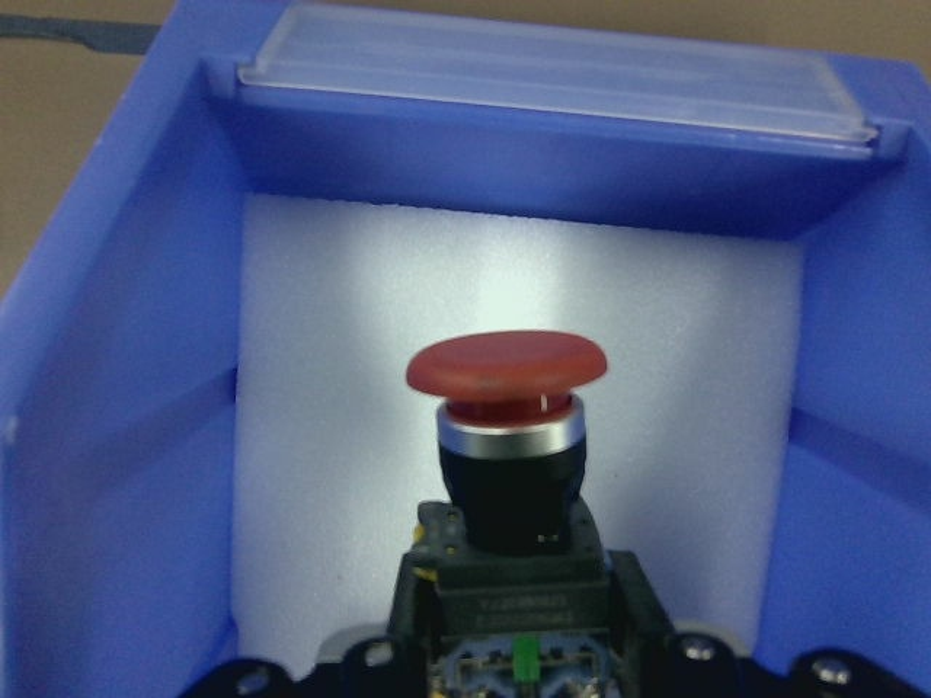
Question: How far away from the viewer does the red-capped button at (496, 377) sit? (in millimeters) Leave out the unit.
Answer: 129

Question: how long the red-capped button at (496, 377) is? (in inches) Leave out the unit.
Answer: 1.6

